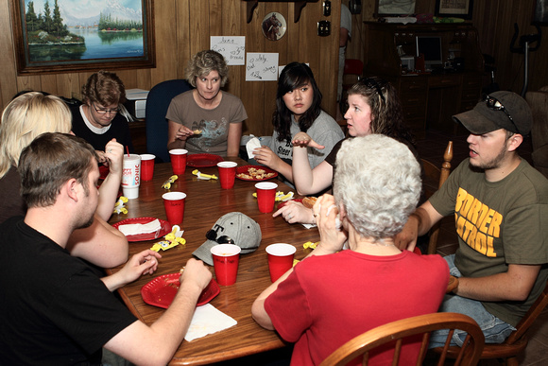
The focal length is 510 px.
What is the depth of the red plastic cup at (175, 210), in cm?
201.6
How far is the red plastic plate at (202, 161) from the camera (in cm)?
292.8
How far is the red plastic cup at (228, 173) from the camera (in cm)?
243.8
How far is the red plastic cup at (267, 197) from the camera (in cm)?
214.5
